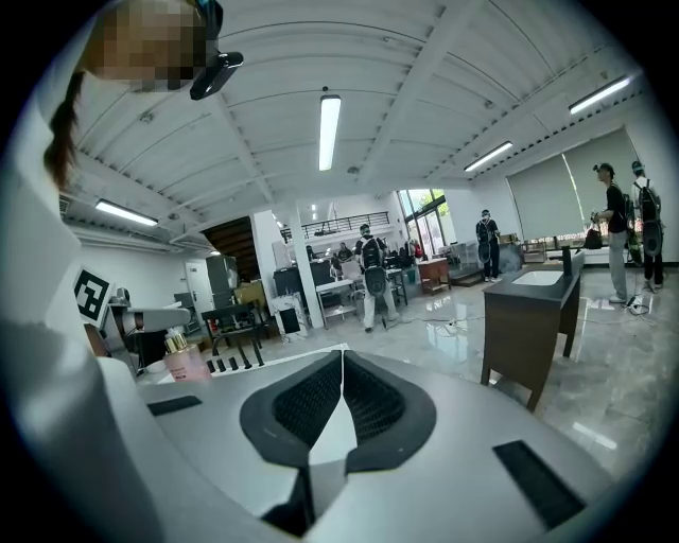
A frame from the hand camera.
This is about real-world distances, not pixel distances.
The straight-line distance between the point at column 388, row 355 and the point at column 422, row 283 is 2.5 m.
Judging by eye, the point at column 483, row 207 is 3.4 m from the camera.
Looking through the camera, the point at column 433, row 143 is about 2.2 m away.
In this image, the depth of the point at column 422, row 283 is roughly 3.6 m.
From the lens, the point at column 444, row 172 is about 3.0 m away.
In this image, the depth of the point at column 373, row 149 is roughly 2.1 m.
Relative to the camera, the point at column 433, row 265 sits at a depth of 3.3 m.
